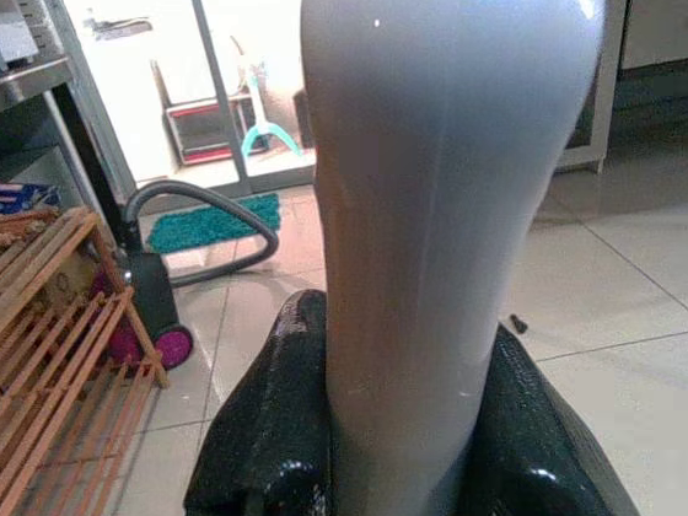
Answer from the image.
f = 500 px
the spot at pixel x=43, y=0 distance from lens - 144.8 centimetres
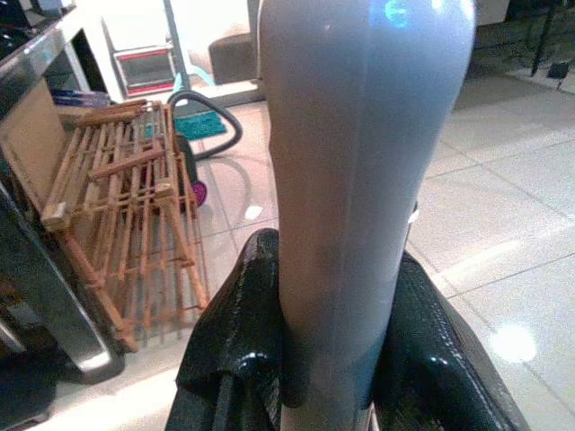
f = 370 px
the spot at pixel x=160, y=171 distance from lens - 74.8 centimetres
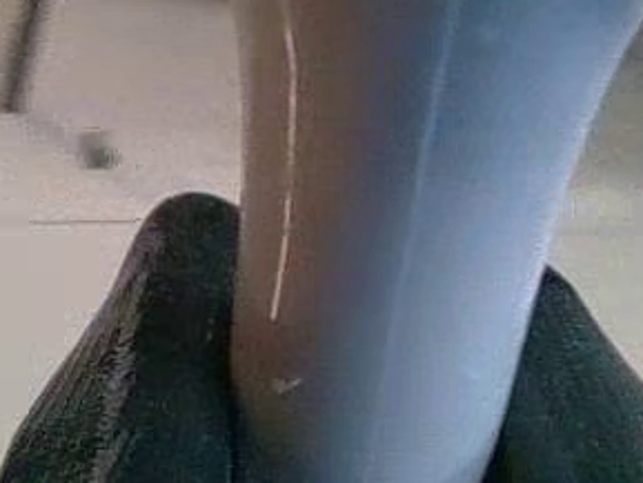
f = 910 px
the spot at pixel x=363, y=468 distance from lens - 6.2 centimetres
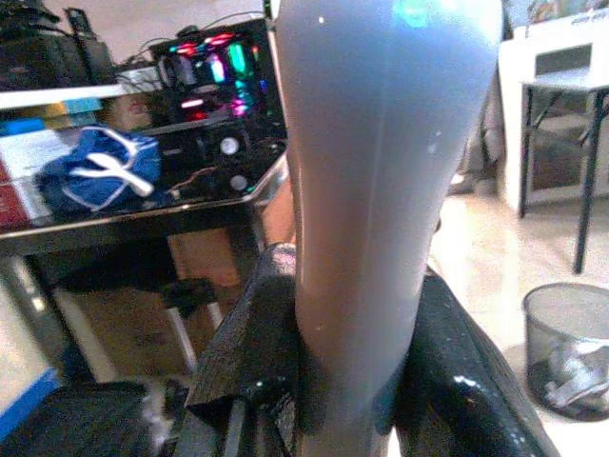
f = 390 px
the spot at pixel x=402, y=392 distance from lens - 6.8 centimetres
